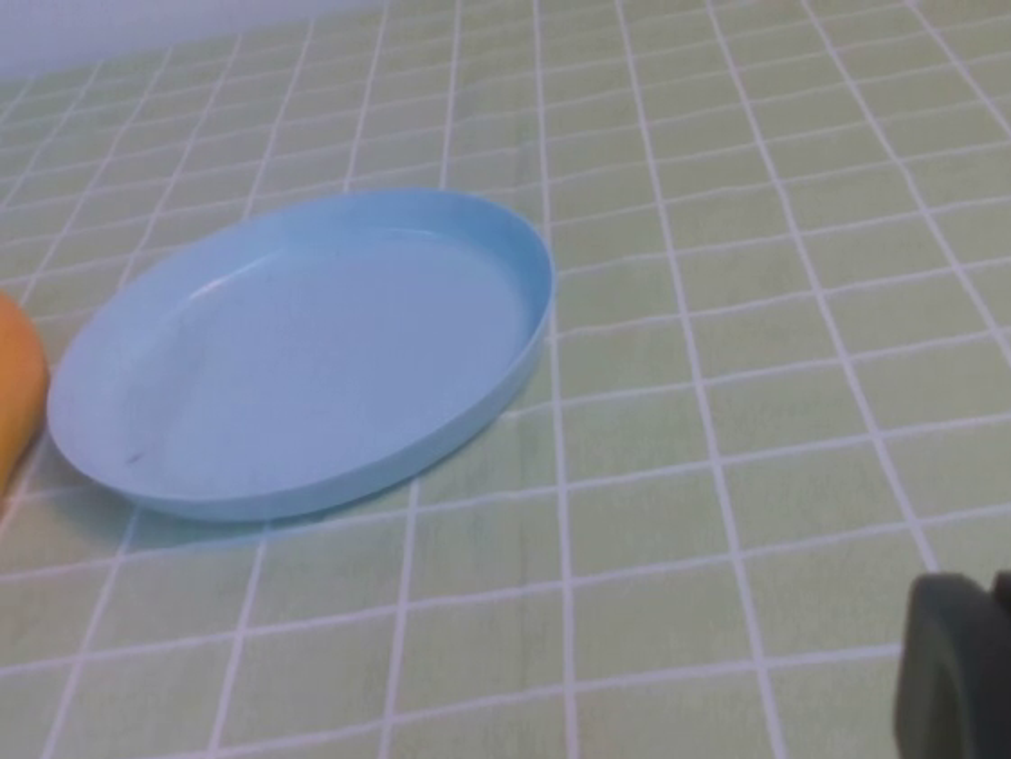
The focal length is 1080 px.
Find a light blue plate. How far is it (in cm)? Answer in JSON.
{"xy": [298, 361], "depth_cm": 40.0}
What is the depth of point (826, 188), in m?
0.443
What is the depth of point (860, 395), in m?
0.347
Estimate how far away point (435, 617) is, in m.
0.301
